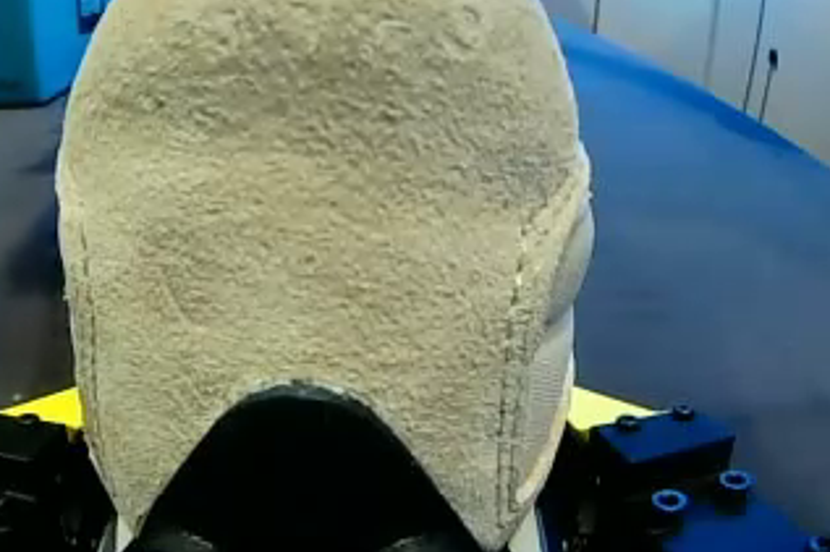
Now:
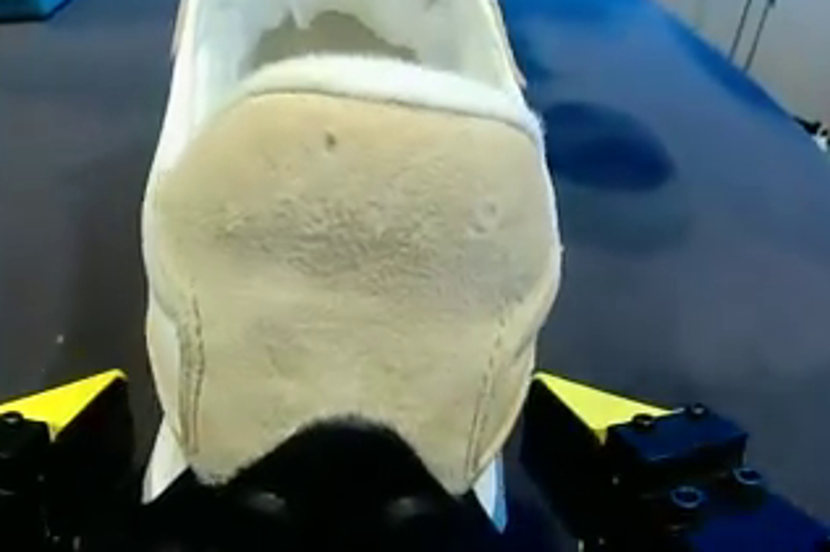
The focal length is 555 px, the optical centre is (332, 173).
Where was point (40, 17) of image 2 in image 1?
[38, 103]
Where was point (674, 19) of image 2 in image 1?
[682, 81]
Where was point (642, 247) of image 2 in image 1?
[675, 286]
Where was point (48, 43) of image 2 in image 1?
[43, 127]
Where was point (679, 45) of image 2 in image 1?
[691, 101]
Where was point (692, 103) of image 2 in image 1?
[708, 150]
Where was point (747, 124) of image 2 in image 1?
[766, 163]
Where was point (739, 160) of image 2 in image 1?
[764, 196]
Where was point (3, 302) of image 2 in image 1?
out of view
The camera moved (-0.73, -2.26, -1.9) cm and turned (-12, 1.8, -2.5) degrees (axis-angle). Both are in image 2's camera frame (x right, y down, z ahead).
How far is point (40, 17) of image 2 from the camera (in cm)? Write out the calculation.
In image 1: (38, 103)
Lens distortion: too large to triangulate
Estimated depth ≈ 38.8 cm
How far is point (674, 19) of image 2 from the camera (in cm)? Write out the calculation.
In image 1: (682, 81)
Lens distortion: too large to triangulate
Estimated depth ≈ 54.3 cm
